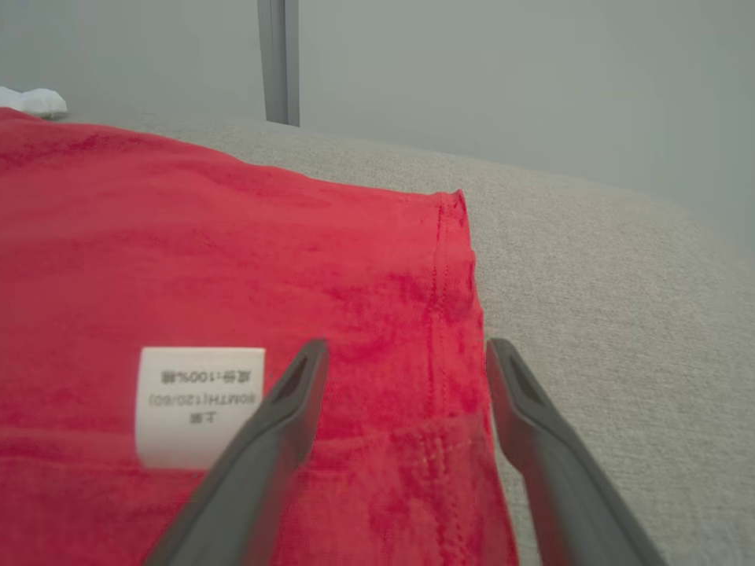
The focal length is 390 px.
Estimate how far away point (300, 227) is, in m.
0.18
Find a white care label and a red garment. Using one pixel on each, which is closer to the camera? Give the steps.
White care label: pixel (200, 382), depth ≈ 8.3 cm
Red garment: pixel (100, 240), depth ≈ 14.3 cm
Depths: 8.3 < 14.3
Closer: white care label
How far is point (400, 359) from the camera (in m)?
0.13
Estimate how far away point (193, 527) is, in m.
0.06
